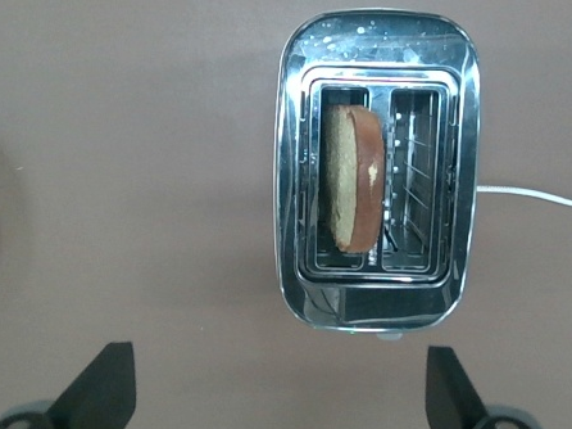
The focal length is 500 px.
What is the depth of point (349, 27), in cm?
36.3
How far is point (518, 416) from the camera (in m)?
0.599
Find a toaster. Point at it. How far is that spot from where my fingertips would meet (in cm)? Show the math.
Where the fingertips would meet: pixel (286, 357), depth ≈ 16.4 cm
Toaster: pixel (402, 64), depth ≈ 36.3 cm
Forward = object depth − fingertip depth = 36.3 − 16.4 = 19.9 cm
Right of the fingertips ≈ 7.2 cm
Down from the fingertips ≈ -14.1 cm
Straight-line distance = √(forward² + right² + down²) = √(19.9² + 7.2² + (-14.1)²) = 25.4 cm
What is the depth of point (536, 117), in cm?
55.2
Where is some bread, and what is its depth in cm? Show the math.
Location: (354, 143)
Opposite edges: (353, 105), (353, 252)
Apparent size = 252 − 105 = 147 px
Real size ≈ 10.1 cm
Depth = focal length × real size ÷ apparent size = 500 × 10.1 ÷ 147 = 34.4 cm
